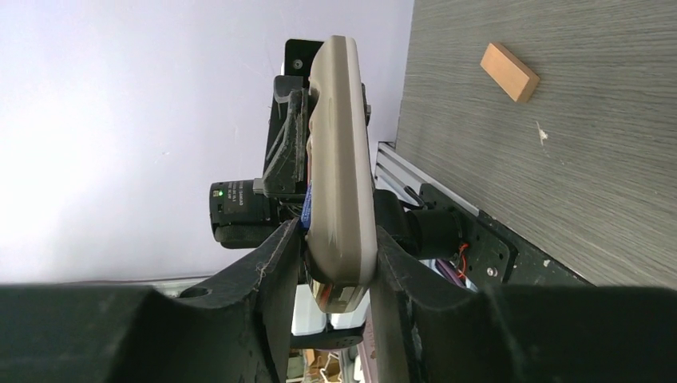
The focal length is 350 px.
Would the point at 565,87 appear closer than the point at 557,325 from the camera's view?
No

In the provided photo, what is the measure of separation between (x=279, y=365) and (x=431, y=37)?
0.507 m

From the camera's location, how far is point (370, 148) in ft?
2.333

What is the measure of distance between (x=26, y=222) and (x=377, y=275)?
0.760m

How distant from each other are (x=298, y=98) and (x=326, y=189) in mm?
67

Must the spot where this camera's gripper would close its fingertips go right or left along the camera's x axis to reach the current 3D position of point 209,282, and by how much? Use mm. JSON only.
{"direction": "left", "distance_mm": 29}

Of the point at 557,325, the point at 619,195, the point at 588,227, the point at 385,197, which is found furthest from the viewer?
the point at 385,197

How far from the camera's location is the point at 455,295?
7.3cm

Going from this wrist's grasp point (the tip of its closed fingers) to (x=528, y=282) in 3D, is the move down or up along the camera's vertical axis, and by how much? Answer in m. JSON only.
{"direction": "down", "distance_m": 0.069}

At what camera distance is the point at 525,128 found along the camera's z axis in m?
0.330

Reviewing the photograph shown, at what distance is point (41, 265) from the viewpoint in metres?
0.647

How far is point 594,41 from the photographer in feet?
0.860

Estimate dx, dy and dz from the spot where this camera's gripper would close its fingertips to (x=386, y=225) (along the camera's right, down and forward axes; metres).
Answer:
(0.052, 0.018, 0.221)

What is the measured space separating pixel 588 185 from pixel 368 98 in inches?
17.76

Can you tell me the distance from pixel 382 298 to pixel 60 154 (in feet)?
2.258

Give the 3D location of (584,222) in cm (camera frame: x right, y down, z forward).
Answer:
(19.5, 2.4, 27.3)

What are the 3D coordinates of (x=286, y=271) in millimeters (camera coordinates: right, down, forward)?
(-18, 26, 113)

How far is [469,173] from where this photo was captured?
0.419m

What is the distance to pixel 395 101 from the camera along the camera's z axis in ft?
2.199

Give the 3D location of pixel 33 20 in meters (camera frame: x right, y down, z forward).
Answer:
(-0.450, -0.253, 0.503)

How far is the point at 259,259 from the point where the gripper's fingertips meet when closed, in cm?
5.4

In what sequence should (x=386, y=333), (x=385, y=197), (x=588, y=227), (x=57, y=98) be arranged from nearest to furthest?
(x=386, y=333) → (x=588, y=227) → (x=385, y=197) → (x=57, y=98)

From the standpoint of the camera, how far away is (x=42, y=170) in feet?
1.916

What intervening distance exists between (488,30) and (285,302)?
38.9cm

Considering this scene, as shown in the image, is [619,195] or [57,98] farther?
[57,98]

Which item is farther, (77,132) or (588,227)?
(77,132)

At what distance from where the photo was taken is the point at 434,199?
1.581 feet
